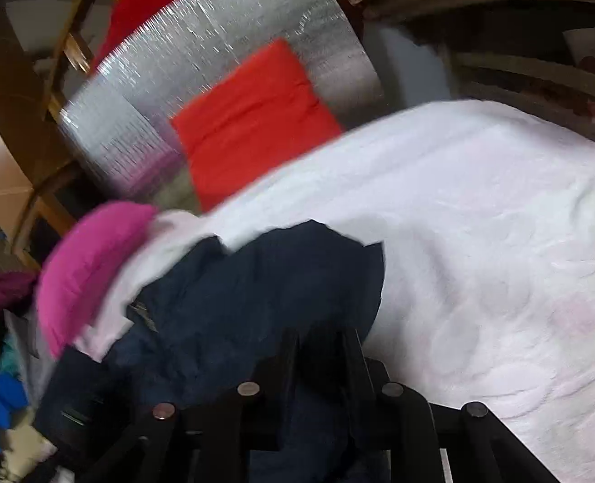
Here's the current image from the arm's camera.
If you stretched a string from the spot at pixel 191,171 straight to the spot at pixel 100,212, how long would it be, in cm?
~26.6 cm
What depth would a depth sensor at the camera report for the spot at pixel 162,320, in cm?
~28.7 cm
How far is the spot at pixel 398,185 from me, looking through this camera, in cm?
~29.6 cm
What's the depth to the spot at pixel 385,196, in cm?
~29.2 cm
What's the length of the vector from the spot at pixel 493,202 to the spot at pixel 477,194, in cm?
~2.0 cm
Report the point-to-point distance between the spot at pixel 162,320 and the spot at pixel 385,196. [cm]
~28.6 cm
